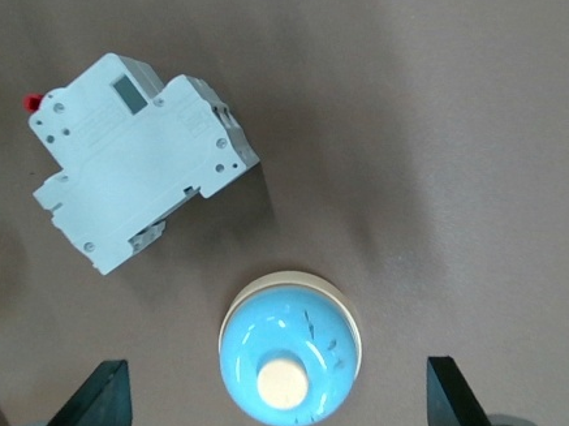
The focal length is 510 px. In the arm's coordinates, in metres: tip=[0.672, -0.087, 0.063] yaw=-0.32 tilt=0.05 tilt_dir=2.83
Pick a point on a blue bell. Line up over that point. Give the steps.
Blue bell: at (287, 365)
Going straight down, the gripper lands at: (287, 324)
Gap right in the image ≈ 0.000 m
Gap up in the image ≈ -0.014 m
Image right, in the arm's axes = (cos(yaw), sin(yaw)) = (cos(-0.32), sin(-0.32)) = (0.949, -0.315)
Image up, in the arm's axes = (-sin(yaw), cos(yaw)) = (0.315, 0.949)
Move = gap right × image right + gap up × image up = 0.000 × (0.949, -0.315) + (-0.014) × (0.315, 0.949) = (-0.004, -0.013) m
Goal = tip + move = (0.672, -0.087) + (-0.004, -0.013) = (0.668, -0.100) m
Distance to move = √((-0.004)² + (-0.013)²) = 0.014 m
Already lined up (within 0.02 m)? 0.014 < 0.02, so yes
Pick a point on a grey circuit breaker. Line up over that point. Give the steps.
Grey circuit breaker: at (138, 155)
Going straight down, the gripper lands at: (287, 324)
Gap right in the image ≈ -0.055 m
Gap up in the image ≈ 0.067 m
Image right, in the arm's axes = (cos(yaw), sin(yaw)) = (cos(-0.32), sin(-0.32)) = (0.949, -0.315)
Image up, in the arm's axes = (-sin(yaw), cos(yaw)) = (0.315, 0.949)
Move = gap right × image right + gap up × image up = -0.055 × (0.949, -0.315) + 0.067 × (0.315, 0.949) = (-0.031, 0.081) m
Goal = tip + move = (0.672, -0.087) + (-0.031, 0.081) = (0.641, -0.006) m
Distance to move = √((-0.031)² + 0.081²) = 0.087 m
Already lined up (within 0.02 m)? 0.087 ≥ 0.02, so no
